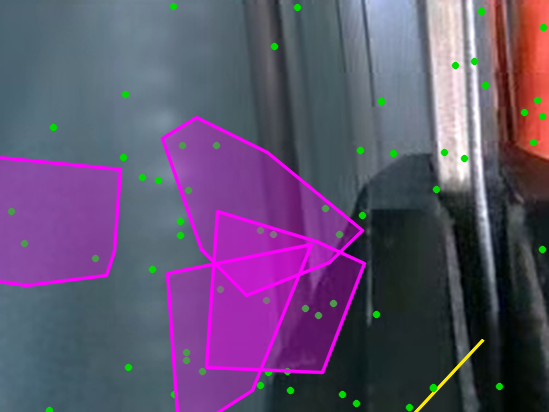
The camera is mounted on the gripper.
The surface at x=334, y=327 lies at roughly 6.8cm from the camera.
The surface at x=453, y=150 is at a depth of 7.8cm.
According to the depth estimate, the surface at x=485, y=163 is 7.8cm from the camera.
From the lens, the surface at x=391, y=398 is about 6.2cm away.
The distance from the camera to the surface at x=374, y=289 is 6.9cm.
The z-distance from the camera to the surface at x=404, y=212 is 7.5cm.
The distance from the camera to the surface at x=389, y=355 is 6.4cm.
